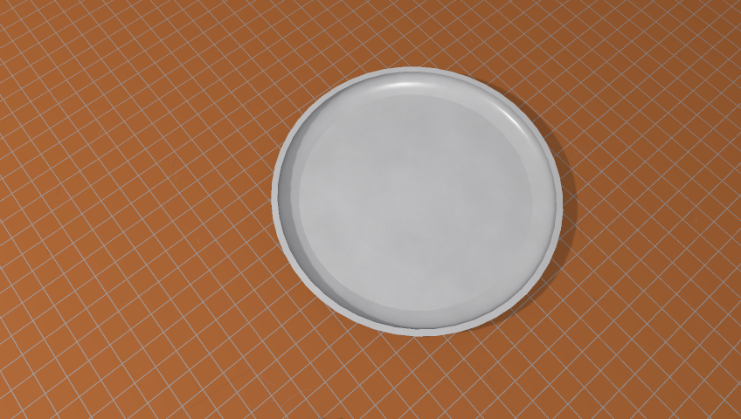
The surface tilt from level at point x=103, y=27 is 0 degrees.
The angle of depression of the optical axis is 69 degrees.
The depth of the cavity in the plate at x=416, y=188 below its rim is 0.011 m.
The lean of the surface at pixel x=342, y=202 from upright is 90 degrees.
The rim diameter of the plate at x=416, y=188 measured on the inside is 0.193 m.
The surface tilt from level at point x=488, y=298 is 23 degrees.
